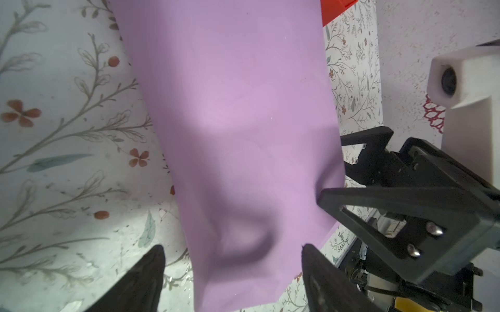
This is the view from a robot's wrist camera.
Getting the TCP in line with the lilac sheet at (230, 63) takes 0.002 metres to the left and 0.087 metres up.
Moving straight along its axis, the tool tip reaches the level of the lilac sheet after 0.040 metres.
